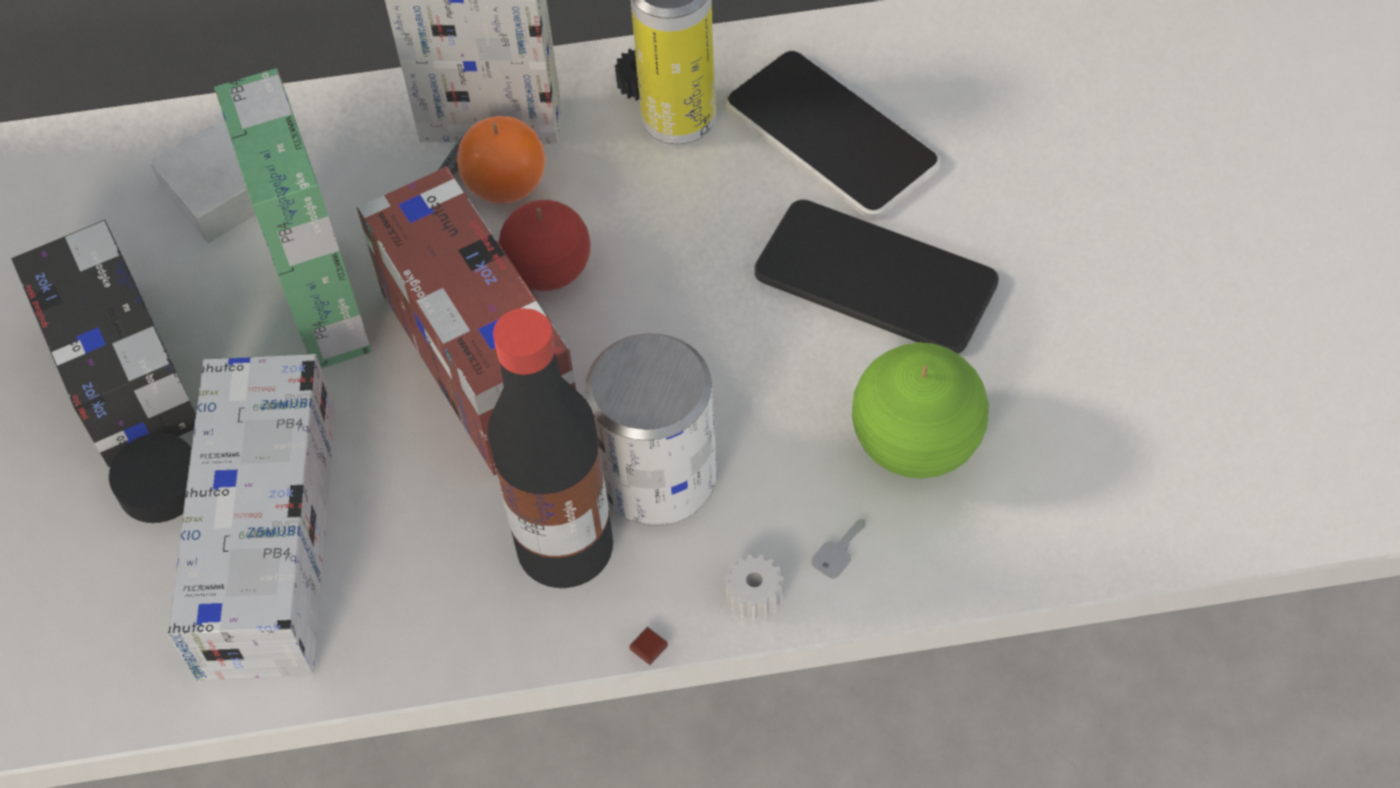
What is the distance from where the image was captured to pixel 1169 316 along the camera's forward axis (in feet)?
4.120

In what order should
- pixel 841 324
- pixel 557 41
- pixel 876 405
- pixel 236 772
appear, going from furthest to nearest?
pixel 236 772 > pixel 557 41 > pixel 841 324 > pixel 876 405

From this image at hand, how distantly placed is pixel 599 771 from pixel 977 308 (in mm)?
762

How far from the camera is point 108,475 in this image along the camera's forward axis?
1.195 meters

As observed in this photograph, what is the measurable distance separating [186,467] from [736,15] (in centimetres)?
74.4

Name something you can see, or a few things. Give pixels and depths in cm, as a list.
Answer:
- box (254, 519): 112.2 cm

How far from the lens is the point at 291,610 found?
1.090m

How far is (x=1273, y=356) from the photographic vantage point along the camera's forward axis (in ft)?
4.055

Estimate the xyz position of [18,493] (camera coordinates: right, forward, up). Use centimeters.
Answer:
(-43.2, 121.3, -6.3)

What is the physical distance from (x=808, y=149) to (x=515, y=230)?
0.731 ft

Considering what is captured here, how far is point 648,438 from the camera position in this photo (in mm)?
1094

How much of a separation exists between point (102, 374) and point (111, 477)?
0.222ft

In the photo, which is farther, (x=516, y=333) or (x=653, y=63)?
(x=653, y=63)

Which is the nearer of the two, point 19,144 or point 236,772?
point 19,144

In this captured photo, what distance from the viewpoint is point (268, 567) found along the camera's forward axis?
1.105 metres

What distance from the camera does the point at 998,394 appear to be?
1228 millimetres

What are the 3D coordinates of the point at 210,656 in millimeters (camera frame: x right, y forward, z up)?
(-284, 1110, -152)

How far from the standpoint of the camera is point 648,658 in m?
1.127
